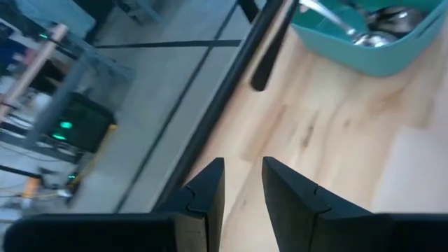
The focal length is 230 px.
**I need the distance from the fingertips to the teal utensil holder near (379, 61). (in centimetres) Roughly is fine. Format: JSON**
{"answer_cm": 20}

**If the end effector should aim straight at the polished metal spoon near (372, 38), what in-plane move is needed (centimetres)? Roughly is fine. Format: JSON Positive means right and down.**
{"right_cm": 15, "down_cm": -6}

